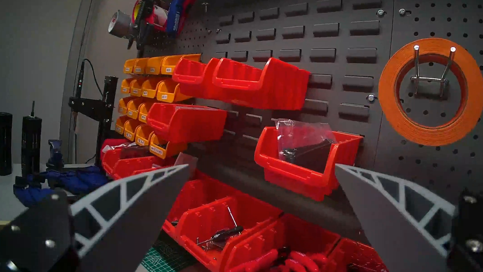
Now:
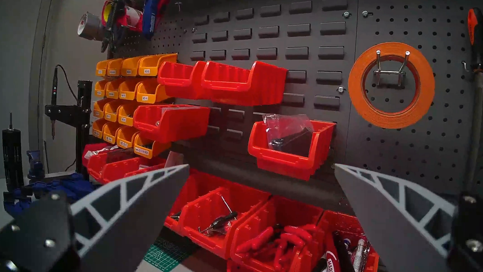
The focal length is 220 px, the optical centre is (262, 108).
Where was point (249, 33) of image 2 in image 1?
[272, 33]
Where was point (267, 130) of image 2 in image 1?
[279, 137]
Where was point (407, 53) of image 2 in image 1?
[453, 50]
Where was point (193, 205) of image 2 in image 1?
[193, 213]
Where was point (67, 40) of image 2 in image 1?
[104, 38]
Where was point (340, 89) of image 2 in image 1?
[371, 97]
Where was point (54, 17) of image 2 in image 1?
[94, 17]
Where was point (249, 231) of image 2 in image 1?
[248, 252]
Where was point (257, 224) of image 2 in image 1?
[259, 244]
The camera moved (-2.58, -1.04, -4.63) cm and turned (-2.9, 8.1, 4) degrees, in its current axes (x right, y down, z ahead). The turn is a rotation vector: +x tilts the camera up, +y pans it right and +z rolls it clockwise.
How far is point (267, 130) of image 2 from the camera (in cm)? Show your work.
In image 1: (279, 137)
Lens distortion: small
Without the rotation = (279, 137) rotated by (2.9, -8.1, -4) degrees = (249, 126)
Shift in x = 249 - 267 = -18 px
Pixels from centre = 249 - 262 = -13 px
Depth = (focal length * move right - pixels from centre * move ahead) / shift = (220 * (-2.58) - (-13) * (-4.63)) / (-18) = (-567.6 - 60.19) / (-18) = -627.79 / (-18) = 34.9 cm
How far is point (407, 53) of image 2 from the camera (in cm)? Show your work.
In image 1: (453, 50)
Lens distortion: too large to triangulate
Estimated depth: about 24.9 cm
